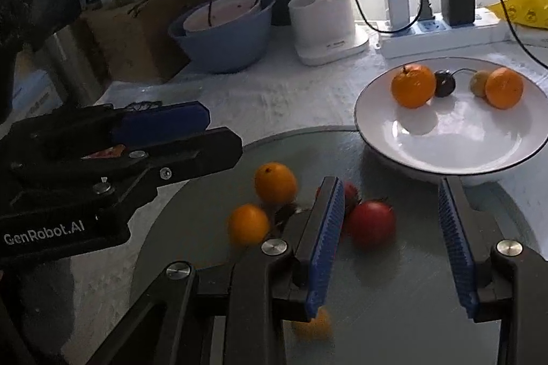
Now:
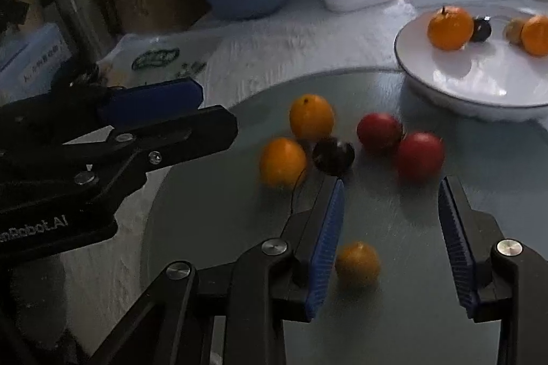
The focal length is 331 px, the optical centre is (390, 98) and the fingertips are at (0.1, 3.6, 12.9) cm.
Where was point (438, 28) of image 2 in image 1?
[400, 86]
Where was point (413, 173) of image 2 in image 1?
[365, 241]
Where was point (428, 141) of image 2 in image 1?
[380, 210]
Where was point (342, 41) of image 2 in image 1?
[312, 98]
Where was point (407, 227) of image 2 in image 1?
[362, 289]
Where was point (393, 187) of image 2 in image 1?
[349, 252]
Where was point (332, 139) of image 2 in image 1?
[293, 205]
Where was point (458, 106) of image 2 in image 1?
[412, 174]
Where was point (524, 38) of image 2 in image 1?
[488, 92]
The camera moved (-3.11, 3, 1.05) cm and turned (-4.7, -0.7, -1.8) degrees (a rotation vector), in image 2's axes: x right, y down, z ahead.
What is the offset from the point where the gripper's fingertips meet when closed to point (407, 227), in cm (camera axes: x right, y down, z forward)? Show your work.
Same point in image 1: (362, 289)
Lens distortion: too large to triangulate
Depth by eye ≈ 18.6 cm
Right of the camera ≈ 1.0 cm
Down from the camera ≈ 7.7 cm
From the fingertips = (right, down, depth) − fingertips = (1.0, 7.7, 18.6) − (0.1, 3.6, 12.9) = (0.9, 4.1, 5.7) cm
Between the fingers? no
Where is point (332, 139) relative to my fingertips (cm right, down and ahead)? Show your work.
Same point in image 1: (293, 205)
Lens distortion: too large to triangulate
Depth by eye ≈ 21.7 cm
Right of the camera = (x − centre x) × depth ÷ focal length = (332 − 390) × 21.7 ÷ 331 = -3.8 cm
Down from the camera = (y − centre y) × depth ÷ focal length = (139 − 98) × 21.7 ÷ 331 = 2.7 cm
From the fingertips = (right, down, depth) − fingertips = (-3.8, 2.7, 21.7) − (0.1, 3.6, 12.9) = (-3.9, -0.9, 8.8) cm
Between the fingers? no
